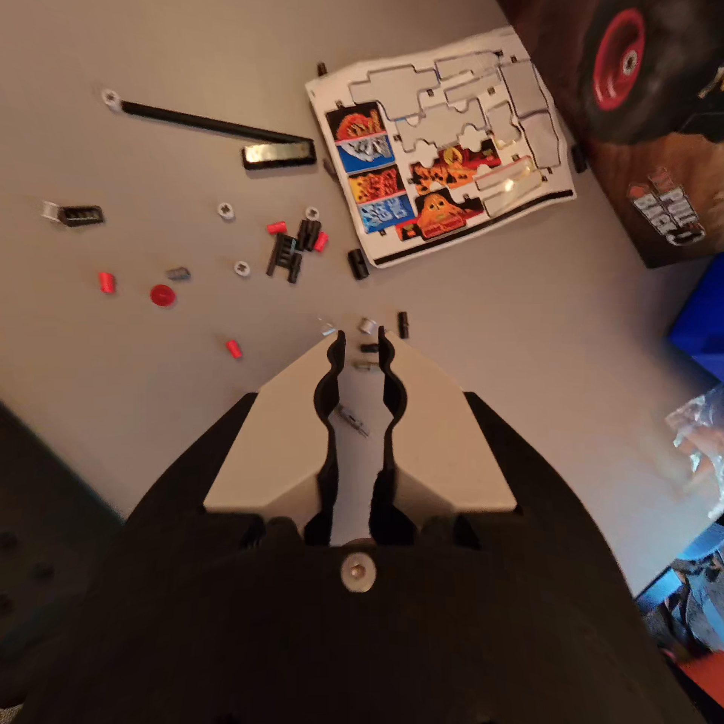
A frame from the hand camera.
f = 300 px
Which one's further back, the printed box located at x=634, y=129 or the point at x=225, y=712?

The printed box located at x=634, y=129 is farther.

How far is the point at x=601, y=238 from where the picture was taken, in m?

Estimated at 0.198 m.

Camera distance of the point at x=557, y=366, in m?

Roughly 0.199 m.

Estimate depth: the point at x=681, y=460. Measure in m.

0.215 m.

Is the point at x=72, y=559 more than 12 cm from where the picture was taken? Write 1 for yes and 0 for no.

1

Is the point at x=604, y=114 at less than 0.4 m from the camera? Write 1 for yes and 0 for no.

1

